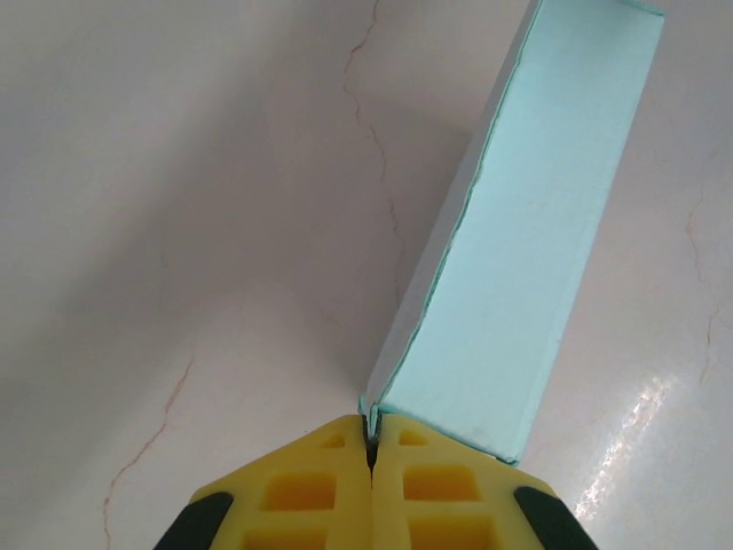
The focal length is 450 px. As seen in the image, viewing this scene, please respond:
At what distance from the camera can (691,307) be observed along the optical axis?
0.781ft

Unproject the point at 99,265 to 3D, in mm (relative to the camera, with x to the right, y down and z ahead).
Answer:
(-129, -4, 215)

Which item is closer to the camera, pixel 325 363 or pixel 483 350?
pixel 483 350

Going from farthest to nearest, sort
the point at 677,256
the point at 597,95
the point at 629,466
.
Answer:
the point at 677,256 > the point at 629,466 > the point at 597,95

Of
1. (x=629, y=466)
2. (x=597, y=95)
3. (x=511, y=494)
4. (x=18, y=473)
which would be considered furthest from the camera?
(x=629, y=466)

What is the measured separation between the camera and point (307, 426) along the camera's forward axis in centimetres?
20.8

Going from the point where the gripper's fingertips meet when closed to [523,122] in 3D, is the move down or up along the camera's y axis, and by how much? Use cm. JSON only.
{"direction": "up", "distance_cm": 7.9}

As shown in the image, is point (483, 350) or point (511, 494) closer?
point (511, 494)

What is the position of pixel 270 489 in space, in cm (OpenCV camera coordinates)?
(-1.4, 3.1, 6.5)

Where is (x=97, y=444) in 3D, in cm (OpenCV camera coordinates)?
(-12.0, 7.5, 19.8)

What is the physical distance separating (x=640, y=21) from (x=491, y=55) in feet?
0.42

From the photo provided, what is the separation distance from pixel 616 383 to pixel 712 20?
24.1 centimetres

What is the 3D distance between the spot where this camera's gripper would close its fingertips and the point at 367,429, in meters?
0.01

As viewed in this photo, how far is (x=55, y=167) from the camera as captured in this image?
22.4 cm

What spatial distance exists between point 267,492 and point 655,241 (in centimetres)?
25.5

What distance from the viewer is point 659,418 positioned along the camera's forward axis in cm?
22.3

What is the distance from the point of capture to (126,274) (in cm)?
21.5

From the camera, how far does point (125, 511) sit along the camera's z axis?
0.19 m

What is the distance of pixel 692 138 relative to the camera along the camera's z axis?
0.26 m

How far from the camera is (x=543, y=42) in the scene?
5.42 inches

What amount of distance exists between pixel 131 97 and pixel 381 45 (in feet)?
0.46

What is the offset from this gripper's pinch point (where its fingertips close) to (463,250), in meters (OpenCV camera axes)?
(0.024, -0.041, 0.026)

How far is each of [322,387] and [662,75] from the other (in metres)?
0.27

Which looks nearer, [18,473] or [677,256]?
[18,473]

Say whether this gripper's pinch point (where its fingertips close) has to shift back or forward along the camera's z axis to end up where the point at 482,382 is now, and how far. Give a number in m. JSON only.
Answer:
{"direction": "forward", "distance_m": 0.019}

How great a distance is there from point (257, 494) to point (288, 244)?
0.17 meters

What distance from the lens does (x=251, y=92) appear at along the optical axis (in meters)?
0.24
